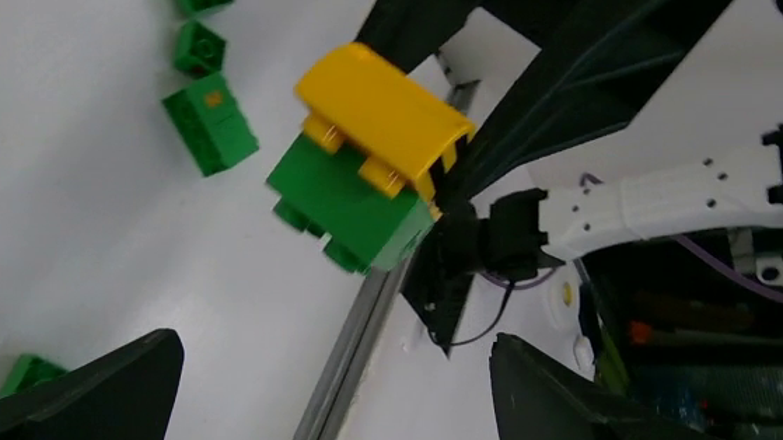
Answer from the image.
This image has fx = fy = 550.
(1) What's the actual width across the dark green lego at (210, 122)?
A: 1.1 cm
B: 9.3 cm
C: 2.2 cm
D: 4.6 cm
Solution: D
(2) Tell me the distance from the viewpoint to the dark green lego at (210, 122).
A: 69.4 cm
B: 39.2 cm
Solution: B
